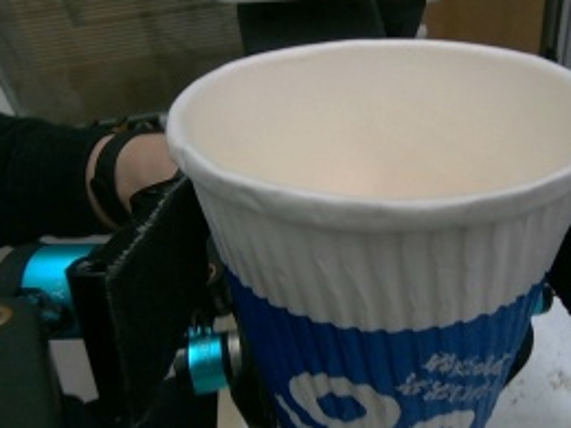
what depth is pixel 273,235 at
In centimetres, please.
6.5 centimetres.
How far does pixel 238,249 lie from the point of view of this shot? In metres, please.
0.073 metres.
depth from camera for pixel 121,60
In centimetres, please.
189.7 centimetres.
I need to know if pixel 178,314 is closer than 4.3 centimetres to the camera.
Nope.
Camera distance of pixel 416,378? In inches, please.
2.9 inches.
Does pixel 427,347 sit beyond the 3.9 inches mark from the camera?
Nope.
